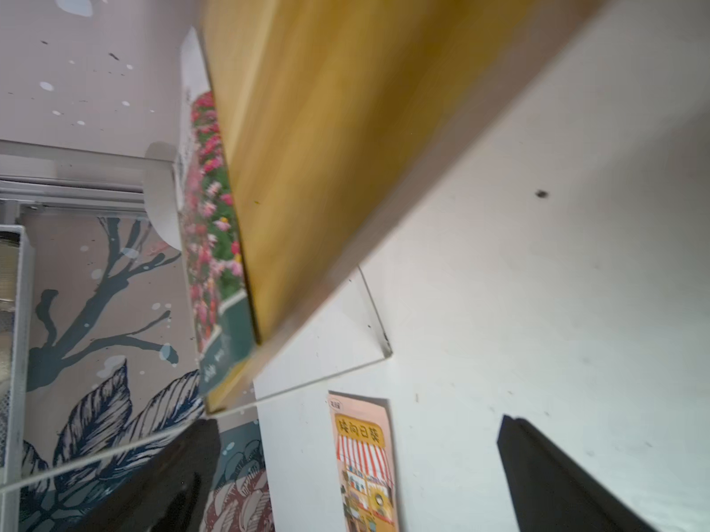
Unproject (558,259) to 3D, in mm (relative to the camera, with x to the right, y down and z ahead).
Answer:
(121, -4, 176)

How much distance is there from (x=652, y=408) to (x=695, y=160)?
11.2 cm

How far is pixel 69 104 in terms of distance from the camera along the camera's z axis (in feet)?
1.456

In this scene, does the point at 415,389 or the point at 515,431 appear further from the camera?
the point at 415,389

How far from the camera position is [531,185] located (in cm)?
18.7

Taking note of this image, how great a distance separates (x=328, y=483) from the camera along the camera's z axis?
0.378m

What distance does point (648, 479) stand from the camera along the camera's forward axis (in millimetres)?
149

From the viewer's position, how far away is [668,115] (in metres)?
0.140

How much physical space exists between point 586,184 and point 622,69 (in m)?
0.054

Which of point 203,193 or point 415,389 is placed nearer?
point 203,193

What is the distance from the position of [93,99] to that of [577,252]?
0.631 meters

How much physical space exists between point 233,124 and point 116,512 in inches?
4.99

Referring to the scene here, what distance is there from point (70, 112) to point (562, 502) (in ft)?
2.200

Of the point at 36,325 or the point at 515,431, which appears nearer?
the point at 515,431

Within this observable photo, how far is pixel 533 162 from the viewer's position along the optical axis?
0.185 m

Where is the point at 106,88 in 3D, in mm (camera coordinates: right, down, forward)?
(-368, -244, 440)

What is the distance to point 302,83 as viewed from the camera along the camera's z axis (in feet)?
0.282

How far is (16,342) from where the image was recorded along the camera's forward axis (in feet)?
1.313

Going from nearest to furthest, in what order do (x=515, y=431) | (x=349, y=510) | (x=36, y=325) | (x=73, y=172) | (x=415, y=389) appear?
(x=515, y=431) < (x=415, y=389) < (x=349, y=510) < (x=36, y=325) < (x=73, y=172)

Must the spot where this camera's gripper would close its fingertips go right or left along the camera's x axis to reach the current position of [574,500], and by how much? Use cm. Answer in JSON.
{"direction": "right", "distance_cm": 4.4}

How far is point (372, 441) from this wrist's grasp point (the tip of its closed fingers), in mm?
245

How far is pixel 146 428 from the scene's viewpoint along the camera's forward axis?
53.2 cm

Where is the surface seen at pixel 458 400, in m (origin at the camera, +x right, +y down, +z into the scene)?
(0.080, 0.096, 0.231)

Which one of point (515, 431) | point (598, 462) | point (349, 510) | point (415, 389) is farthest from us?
point (349, 510)

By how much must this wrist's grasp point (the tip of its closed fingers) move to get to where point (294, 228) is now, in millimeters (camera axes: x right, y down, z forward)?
(-20, -61, -2)

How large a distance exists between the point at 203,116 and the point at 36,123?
0.517 metres

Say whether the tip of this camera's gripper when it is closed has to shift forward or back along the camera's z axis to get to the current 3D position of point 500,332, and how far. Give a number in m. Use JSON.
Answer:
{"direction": "forward", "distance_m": 0.109}
